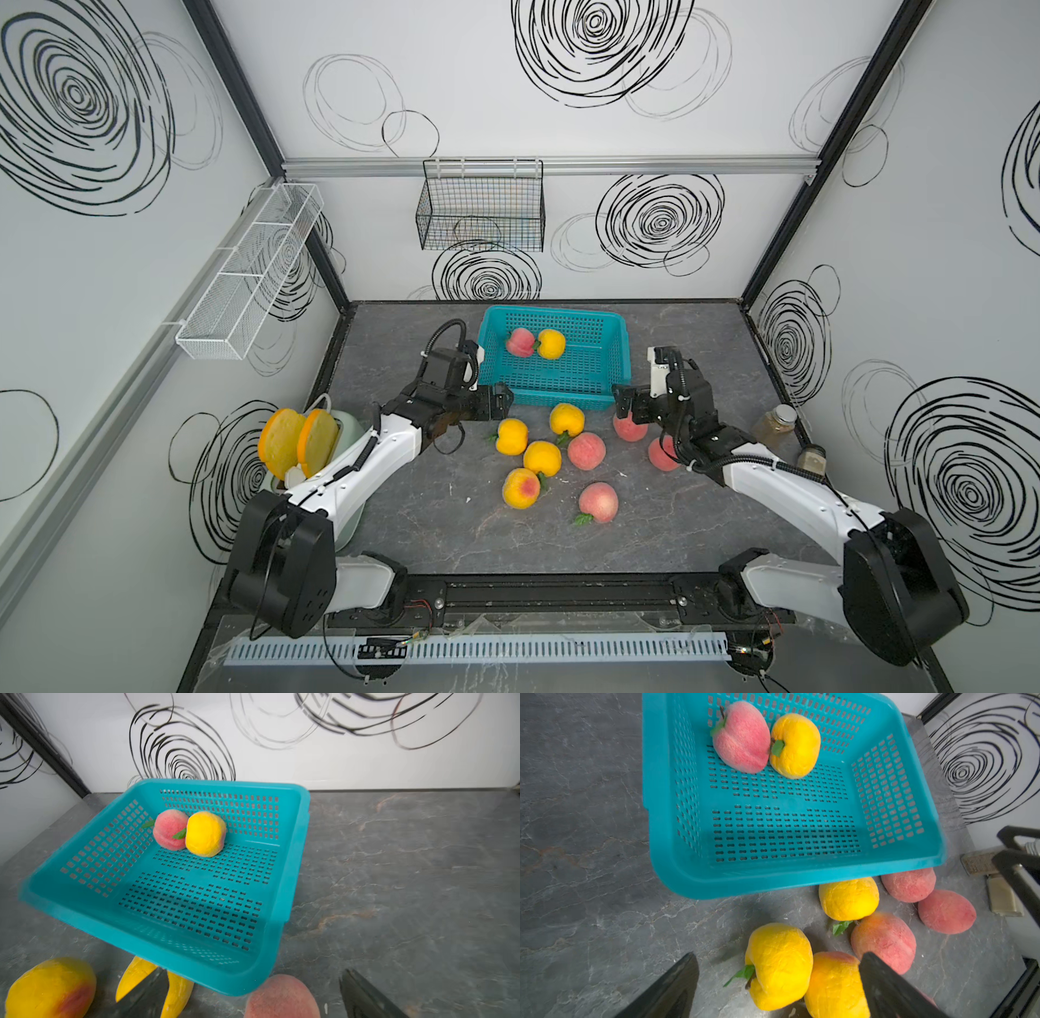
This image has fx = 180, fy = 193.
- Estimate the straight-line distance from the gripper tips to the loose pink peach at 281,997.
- approx. 0.096 m
